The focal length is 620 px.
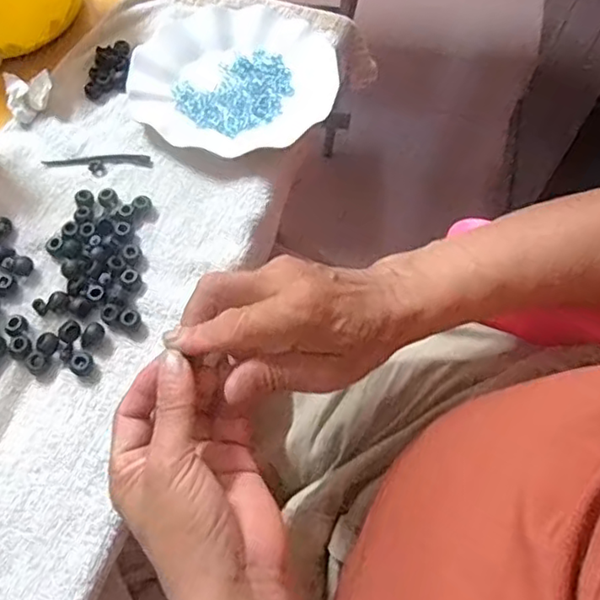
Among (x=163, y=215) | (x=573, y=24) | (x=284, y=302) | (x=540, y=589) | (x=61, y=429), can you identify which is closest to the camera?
(x=540, y=589)

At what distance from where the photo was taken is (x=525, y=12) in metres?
1.533

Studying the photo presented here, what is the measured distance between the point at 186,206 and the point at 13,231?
0.135m

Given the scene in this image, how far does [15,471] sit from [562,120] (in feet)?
4.868

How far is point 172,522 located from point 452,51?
1.534m

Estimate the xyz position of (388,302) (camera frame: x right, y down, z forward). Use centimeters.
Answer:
(5.3, -0.1, 39.6)

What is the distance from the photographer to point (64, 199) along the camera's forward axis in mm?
480

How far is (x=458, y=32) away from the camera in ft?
5.121

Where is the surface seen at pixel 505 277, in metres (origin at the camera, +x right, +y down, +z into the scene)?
(0.128, -0.017, 0.412)

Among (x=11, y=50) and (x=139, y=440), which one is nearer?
(x=139, y=440)

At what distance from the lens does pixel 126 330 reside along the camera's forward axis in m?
0.431

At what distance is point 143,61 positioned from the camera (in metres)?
0.527

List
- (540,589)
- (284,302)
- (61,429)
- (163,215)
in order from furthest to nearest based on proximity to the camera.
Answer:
(163,215) > (61,429) > (284,302) > (540,589)

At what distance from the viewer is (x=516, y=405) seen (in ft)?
1.262

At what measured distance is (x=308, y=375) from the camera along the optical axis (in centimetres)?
37.0

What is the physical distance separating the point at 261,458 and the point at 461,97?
53.52 inches

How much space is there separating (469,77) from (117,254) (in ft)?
4.561

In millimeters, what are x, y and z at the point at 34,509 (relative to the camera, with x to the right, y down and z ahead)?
(-160, 123, 382)

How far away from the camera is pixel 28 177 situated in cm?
48.5

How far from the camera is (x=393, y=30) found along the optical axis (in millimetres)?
1561

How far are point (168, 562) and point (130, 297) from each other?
0.187 meters

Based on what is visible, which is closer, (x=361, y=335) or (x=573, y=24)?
(x=361, y=335)
